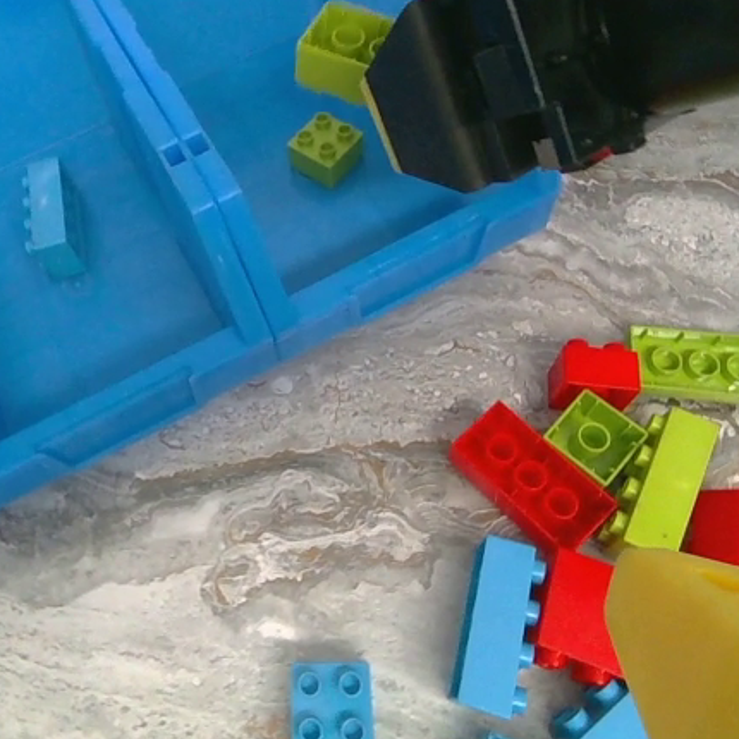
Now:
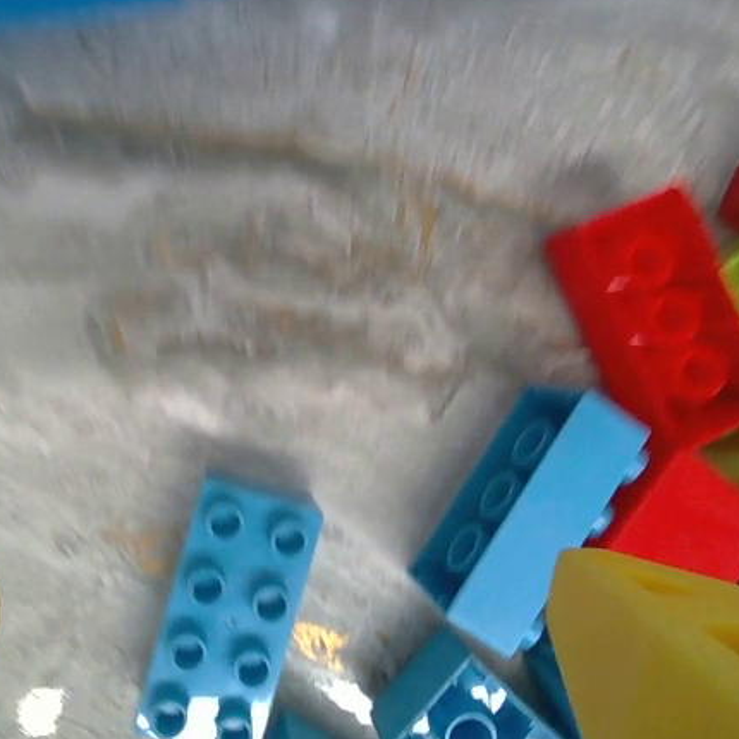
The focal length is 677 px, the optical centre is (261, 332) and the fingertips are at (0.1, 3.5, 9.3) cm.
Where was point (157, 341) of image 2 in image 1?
[244, 591]
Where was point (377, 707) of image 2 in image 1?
out of view
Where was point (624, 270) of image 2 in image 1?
[491, 459]
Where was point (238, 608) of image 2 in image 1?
out of view
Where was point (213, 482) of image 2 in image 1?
[298, 663]
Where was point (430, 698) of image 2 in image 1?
out of view
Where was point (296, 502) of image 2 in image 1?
[350, 661]
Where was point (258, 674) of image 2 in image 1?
out of view
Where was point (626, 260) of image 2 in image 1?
[489, 453]
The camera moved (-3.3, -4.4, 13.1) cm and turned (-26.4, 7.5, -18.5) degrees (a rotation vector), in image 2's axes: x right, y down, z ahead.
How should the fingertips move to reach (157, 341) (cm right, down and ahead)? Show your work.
Match in image 1: (244, 591)
Lens distortion: small
Corrected for the turn = (244, 591) rotated by (26.4, -7.5, 18.5) degrees = (129, 241)
Disparity in y = 241 - 341 = -100 px
Pixels from centre = 241 - 332 = -91 px
Depth = (focal length * move down - pixels from centre * move ahead) / disparity = (677 * (-4.4) - (-91) * 13.1) / (-100) = (-2978.8 - (-1192.1)) / (-100) = -1786.7 / (-100) = 17.9 cm
Right of the camera = (x - centre x) * depth / focal length = (157 - 261) * 17.9 / 677 = -2.7 cm
Down from the camera = (y - centre y) * depth / focal length = (341 - 332) * 17.9 / 677 = 0.2 cm
Offset = (right, down, depth) - fingertips = (-2.7, 0.2, 17.9) - (0.1, 3.5, 9.3) = (-2.8, -3.3, 8.6) cm
Between the fingers? no
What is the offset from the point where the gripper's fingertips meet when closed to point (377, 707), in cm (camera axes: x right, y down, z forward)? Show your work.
Match in image 1: out of view, so can't triangulate
Estimated depth ~ 17.8 cm
Right of the camera = (x - centre x) * depth / focal length = (377 - 261) * 17.8 / 677 = 3.0 cm
Down from the camera = (y - centre y) * depth / focal length = (707 - 332) * 17.8 / 677 = 9.9 cm
Offset = (right, down, depth) - fingertips = (3.0, 9.9, 17.8) - (0.1, 3.5, 9.3) = (2.9, 6.4, 8.5) cm
Between the fingers? no
